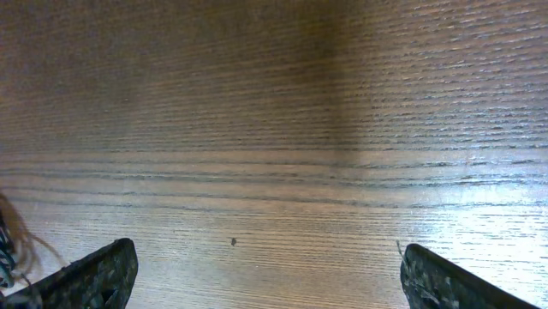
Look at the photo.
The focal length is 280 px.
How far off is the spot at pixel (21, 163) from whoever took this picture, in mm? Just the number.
186
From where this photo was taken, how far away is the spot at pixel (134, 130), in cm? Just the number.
15.2
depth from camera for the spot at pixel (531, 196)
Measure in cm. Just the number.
11.3
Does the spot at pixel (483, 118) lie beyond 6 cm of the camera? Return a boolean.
true
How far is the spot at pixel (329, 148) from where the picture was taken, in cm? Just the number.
12.8
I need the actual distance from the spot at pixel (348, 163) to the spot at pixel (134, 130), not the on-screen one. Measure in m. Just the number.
0.115
